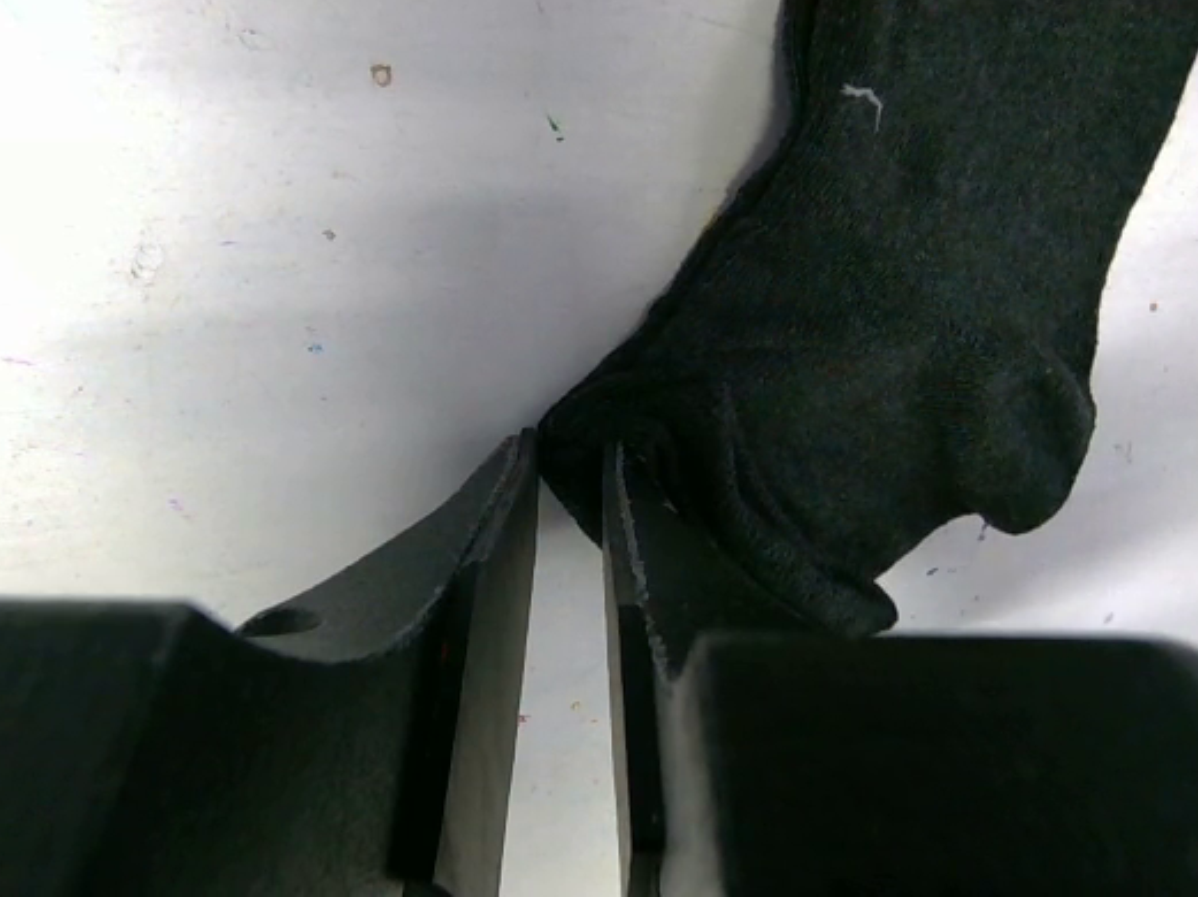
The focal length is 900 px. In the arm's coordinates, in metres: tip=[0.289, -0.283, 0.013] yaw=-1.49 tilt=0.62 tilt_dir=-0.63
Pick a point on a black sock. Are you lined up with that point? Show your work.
Black sock: pixel (861, 366)
Where the gripper would land, going straight down: (565, 454)
Error right in the image ≈ 0.053 m
Error up in the image ≈ 0.010 m
Image right, in the arm's axes = (cos(yaw), sin(yaw)) = (cos(-1.49), sin(-1.49)) = (0.081, -0.997)
Image up, in the arm's axes = (-sin(yaw), cos(yaw)) = (0.997, 0.081)
Move = error right × image right + error up × image up = 0.053 × (0.081, -0.997) + 0.010 × (0.997, 0.081) = (0.014, -0.052) m
Goal = tip + move = (0.289, -0.283) + (0.014, -0.052) = (0.303, -0.335) m
Distance to move = √(0.014² + (-0.052)²) = 0.054 m
Lined up (within 0.02 m)? 0.054 ≥ 0.02, so no
